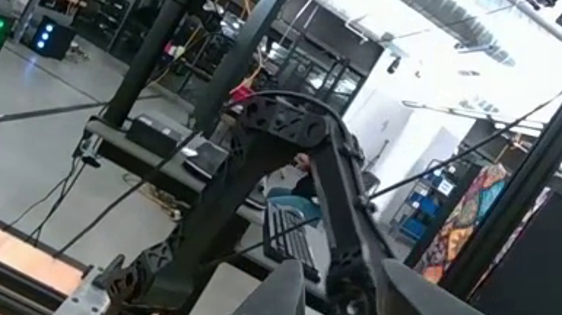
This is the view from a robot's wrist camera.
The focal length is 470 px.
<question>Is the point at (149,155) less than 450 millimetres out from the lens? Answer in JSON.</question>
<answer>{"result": false}</answer>
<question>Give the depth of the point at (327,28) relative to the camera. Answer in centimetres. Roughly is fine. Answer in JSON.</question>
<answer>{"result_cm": 484}</answer>
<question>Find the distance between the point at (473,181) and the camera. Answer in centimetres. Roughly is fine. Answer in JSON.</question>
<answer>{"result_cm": 422}</answer>
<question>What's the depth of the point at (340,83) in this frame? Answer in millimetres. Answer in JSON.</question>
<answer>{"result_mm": 4922}</answer>
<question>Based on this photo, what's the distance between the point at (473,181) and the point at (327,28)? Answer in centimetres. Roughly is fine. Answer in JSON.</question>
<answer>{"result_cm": 207}</answer>
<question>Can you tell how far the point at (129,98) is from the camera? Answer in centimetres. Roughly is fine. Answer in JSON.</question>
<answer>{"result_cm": 110}</answer>
